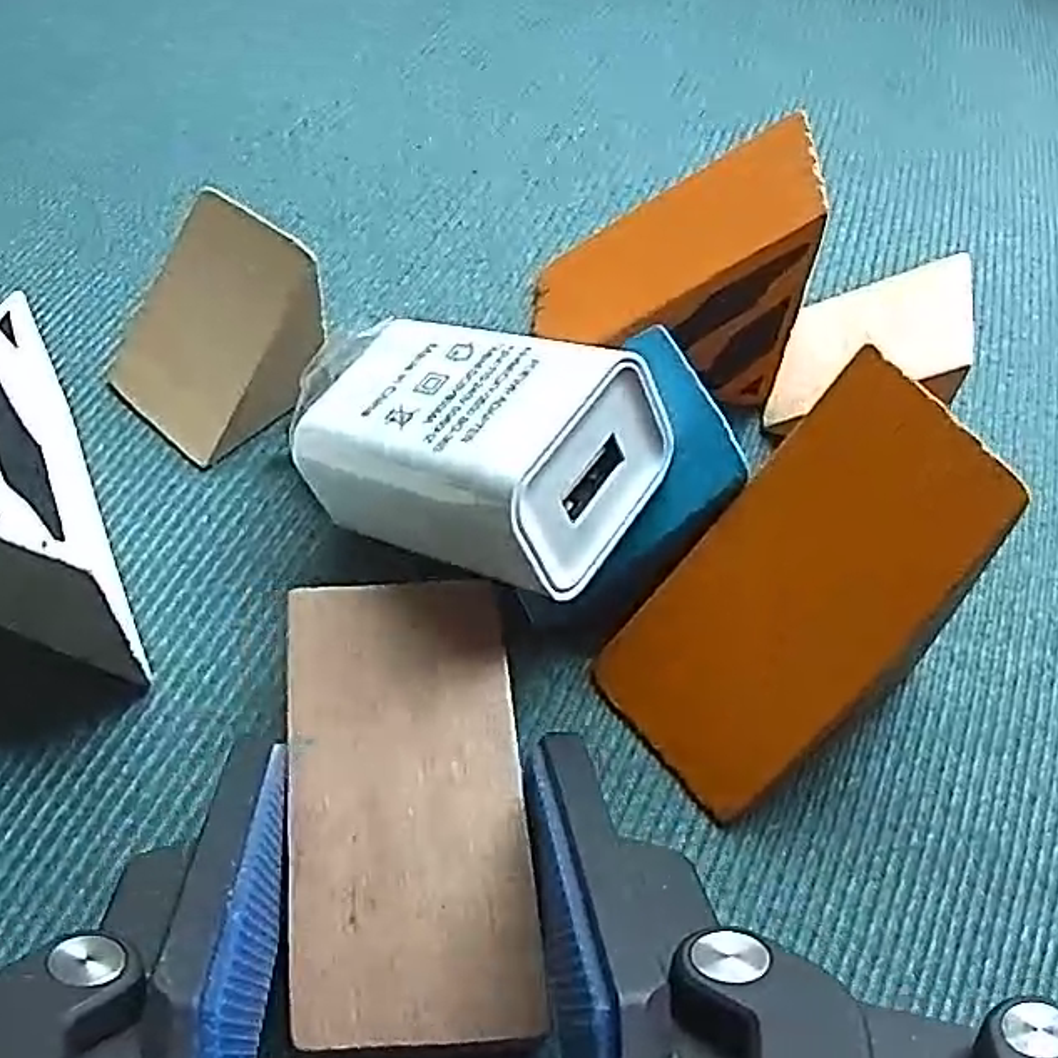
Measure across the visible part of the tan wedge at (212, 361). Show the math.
Actual span ≈ 4.0 cm
Edge pixels: (169, 444), (281, 229)
Apparent span = √((281 − 169)² + (444 − 229)²) = 242 px
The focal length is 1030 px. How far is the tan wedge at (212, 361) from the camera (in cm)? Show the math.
Depth = focal length × actual span / apparent span = 1030 × 4.0 / 242 = 17.0 cm
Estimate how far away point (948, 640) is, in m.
0.141
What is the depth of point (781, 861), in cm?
12.2
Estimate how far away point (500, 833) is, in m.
0.113
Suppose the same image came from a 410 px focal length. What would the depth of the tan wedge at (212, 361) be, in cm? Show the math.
Depth = focal length × actual span / apparent span = 410 × 4.0 / 242 = 6.8 cm
